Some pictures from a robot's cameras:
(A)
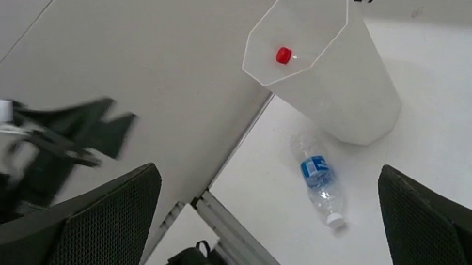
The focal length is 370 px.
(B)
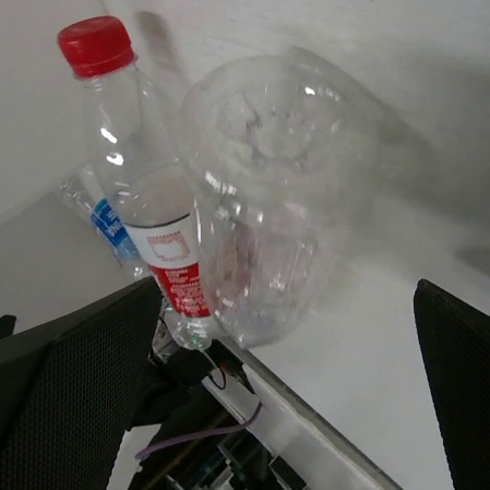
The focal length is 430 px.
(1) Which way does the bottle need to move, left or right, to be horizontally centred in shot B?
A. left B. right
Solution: B
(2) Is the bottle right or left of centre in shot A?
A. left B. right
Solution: B
